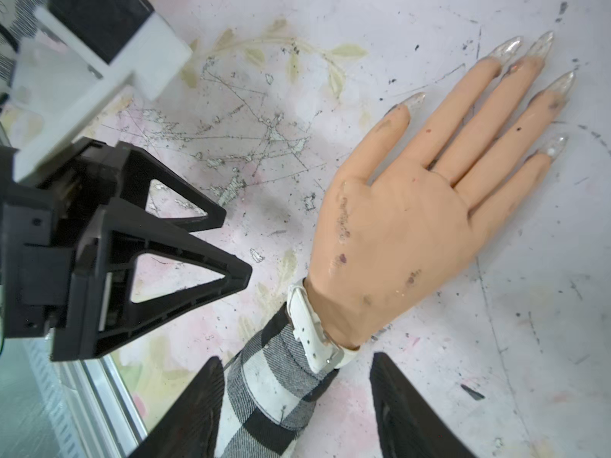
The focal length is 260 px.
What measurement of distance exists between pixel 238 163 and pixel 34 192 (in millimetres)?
154

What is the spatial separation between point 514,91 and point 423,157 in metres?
0.057

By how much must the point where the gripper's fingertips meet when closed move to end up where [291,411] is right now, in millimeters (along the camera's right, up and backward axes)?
(-5, -53, -60)

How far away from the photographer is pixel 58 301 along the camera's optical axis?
0.320ft

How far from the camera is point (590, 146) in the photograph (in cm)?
14.9

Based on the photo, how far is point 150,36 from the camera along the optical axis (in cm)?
10.6

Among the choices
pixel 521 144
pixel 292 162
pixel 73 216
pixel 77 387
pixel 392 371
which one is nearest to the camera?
pixel 392 371

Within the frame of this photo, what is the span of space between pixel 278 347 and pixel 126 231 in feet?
0.339

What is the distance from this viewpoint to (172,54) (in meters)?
0.111

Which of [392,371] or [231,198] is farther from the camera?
[231,198]

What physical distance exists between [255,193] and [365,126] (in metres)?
0.103

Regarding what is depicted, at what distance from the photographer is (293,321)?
153 mm

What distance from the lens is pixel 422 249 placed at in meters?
0.145

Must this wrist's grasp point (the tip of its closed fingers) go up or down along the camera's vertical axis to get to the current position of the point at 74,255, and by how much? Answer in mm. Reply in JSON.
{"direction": "up", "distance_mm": 39}

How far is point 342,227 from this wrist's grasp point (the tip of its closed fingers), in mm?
74

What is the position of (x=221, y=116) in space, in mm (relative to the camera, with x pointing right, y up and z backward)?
(-81, 101, -242)

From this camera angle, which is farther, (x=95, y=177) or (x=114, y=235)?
(x=95, y=177)

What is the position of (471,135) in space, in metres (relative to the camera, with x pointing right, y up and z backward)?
(0.093, 0.049, -0.148)

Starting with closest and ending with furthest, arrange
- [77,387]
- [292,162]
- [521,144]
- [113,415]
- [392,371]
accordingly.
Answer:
[392,371] → [521,144] → [292,162] → [113,415] → [77,387]

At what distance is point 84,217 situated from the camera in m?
0.117

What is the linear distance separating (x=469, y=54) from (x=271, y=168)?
6.16 inches

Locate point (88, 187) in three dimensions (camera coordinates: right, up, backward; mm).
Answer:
(-110, 20, -124)

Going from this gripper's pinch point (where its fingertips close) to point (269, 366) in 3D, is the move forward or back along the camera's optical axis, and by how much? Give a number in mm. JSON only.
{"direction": "forward", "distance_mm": 60}

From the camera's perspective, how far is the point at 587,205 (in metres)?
0.148

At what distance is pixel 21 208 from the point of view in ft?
0.279

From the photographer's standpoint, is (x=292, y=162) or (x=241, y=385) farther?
(x=292, y=162)

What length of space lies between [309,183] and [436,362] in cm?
14.5
